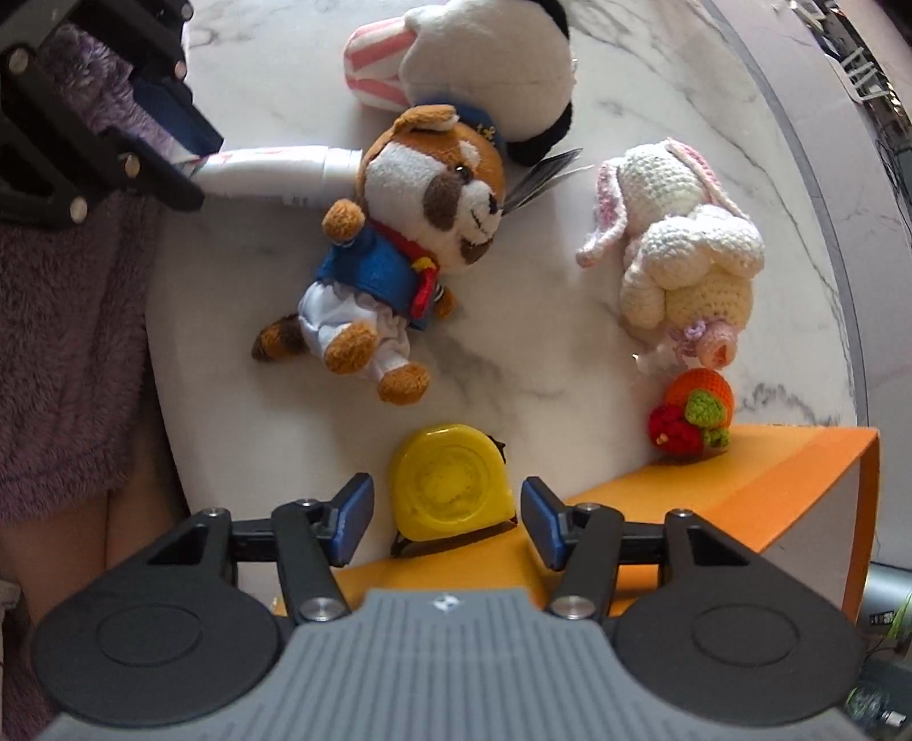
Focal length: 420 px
(1) Grasp planning: width of the yellow tape measure at [448, 482]? Measure in cm. A rough figure will do. Answer in JSON.
Solution: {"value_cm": 5}
(2) Say how far the yellow tape measure at [448, 482] is from the crocheted orange-and-red fruit at [693, 419]. Measure in cm. A rough figure will do. Answer in JSON.
Solution: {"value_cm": 11}
(3) How far away from the viewer does the crocheted orange-and-red fruit at [693, 419] sit? Measure in cm. A rough figure will do. Answer in JSON.
Solution: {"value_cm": 17}
